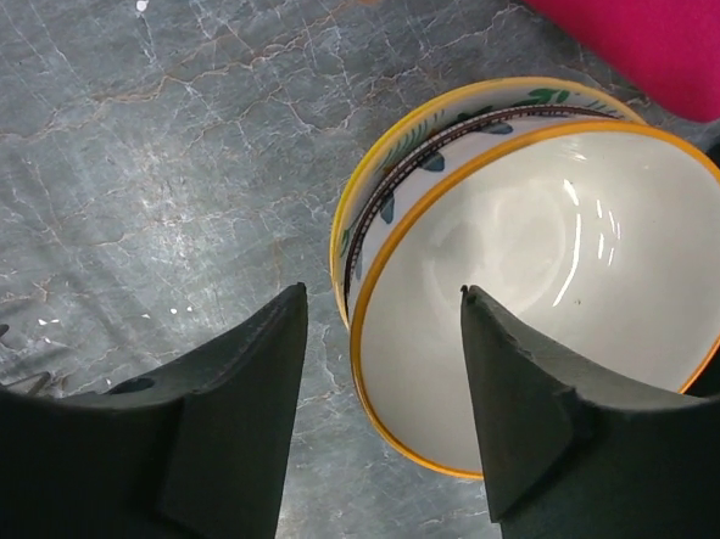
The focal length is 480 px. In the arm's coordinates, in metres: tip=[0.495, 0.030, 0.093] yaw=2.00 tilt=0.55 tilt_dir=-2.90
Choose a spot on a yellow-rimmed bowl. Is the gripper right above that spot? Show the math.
Yellow-rimmed bowl: at (573, 271)
Spot straight below the gripper: (383, 302)
Error right in the image ≈ 0.075 m
Error up in the image ≈ -0.002 m
Image right, in the arm's axes = (cos(yaw), sin(yaw)) = (cos(2.00), sin(2.00)) = (-0.416, 0.909)
Image up, in the arm's axes = (-sin(yaw), cos(yaw)) = (-0.909, -0.416)
Move = error right · image right + error up · image up = 0.075 · (-0.416, 0.909) + (-0.002) · (-0.909, -0.416) = (-0.029, 0.069) m
New position = tip + move = (0.495, 0.030) + (-0.029, 0.069) = (0.466, 0.099) m
Distance to move = √((-0.029)² + 0.069²) = 0.075 m
Lined up (within 0.02 m)? 0.075 ≥ 0.02, so no
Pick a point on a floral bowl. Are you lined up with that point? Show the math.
Floral bowl: at (402, 186)
Spot straight below the gripper: (383, 302)
Error right in the image ≈ 0.005 m
Error up in the image ≈ 0.037 m
Image right, in the arm's axes = (cos(yaw), sin(yaw)) = (cos(2.00), sin(2.00)) = (-0.416, 0.909)
Image up, in the arm's axes = (-sin(yaw), cos(yaw)) = (-0.909, -0.416)
Move = error right · image right + error up · image up = 0.005 · (-0.416, 0.909) + 0.037 · (-0.909, -0.416) = (-0.036, -0.011) m
New position = tip + move = (0.495, 0.030) + (-0.036, -0.011) = (0.459, 0.019) m
Distance to move = √((-0.036)² + (-0.011)²) = 0.038 m
Lined up (within 0.02 m)? 0.038 ≥ 0.02, so no
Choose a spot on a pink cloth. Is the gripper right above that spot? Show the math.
Pink cloth: at (634, 16)
Spot straight below the gripper: (383, 302)
Error right in the image ≈ 0.095 m
Error up in the image ≈ 0.087 m
Image right, in the arm's axes = (cos(yaw), sin(yaw)) = (cos(2.00), sin(2.00)) = (-0.416, 0.909)
Image up, in the arm's axes = (-sin(yaw), cos(yaw)) = (-0.909, -0.416)
Move = error right · image right + error up · image up = 0.095 · (-0.416, 0.909) + 0.087 · (-0.909, -0.416) = (-0.119, 0.050) m
New position = tip + move = (0.495, 0.030) + (-0.119, 0.050) = (0.376, 0.080) m
Distance to move = √((-0.119)² + 0.050²) = 0.129 m
Lined up (within 0.02 m)? 0.129 ≥ 0.02, so no
